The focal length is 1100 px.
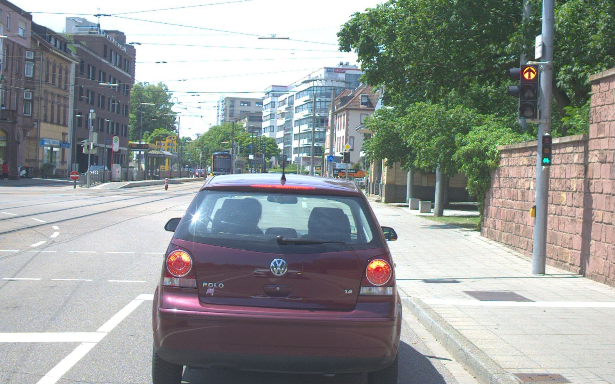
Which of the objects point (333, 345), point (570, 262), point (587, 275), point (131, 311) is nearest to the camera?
point (333, 345)

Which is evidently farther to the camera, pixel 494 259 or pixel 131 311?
pixel 494 259

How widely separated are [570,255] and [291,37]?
142ft

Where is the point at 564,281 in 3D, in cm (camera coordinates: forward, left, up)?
(1560, -369, -133)

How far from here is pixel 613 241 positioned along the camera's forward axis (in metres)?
15.2

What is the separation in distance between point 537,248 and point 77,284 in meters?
9.72

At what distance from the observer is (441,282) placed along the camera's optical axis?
15.6m

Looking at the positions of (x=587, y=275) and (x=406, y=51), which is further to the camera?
(x=406, y=51)

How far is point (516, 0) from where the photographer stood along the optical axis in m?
27.3

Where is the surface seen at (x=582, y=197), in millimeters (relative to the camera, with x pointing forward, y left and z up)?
(17107, -4318, -147)

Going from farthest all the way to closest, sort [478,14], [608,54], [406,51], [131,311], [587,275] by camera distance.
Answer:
[406,51], [478,14], [608,54], [587,275], [131,311]

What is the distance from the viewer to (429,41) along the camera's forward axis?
2899cm

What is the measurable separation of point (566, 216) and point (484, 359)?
989 cm

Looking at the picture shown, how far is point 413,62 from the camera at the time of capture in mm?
27568

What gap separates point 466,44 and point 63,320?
18.9 meters

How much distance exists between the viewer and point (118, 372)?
314 inches

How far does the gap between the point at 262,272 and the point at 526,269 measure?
454 inches

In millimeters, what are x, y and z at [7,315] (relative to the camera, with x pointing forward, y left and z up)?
(10767, 2924, -1238)

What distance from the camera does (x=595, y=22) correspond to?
24.5 meters

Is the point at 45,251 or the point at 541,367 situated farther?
the point at 45,251

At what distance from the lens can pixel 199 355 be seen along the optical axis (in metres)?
6.72

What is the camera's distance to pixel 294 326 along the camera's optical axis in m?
6.63

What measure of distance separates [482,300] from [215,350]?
661cm
